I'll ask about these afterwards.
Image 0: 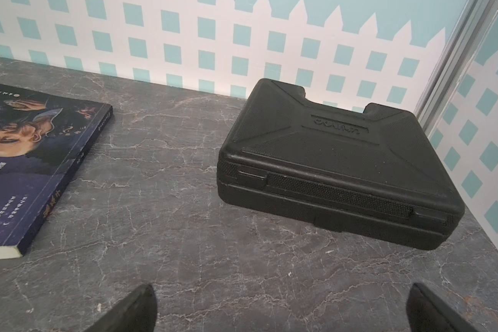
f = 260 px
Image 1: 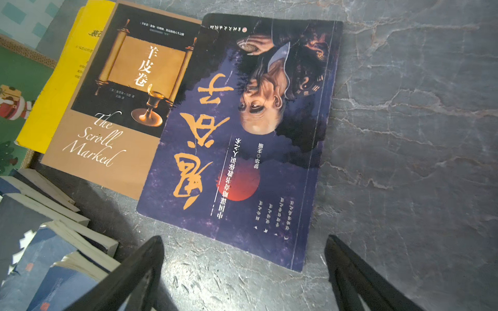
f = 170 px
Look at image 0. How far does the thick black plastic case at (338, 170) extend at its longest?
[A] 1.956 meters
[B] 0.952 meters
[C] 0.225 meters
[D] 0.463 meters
[C] 0.225 meters
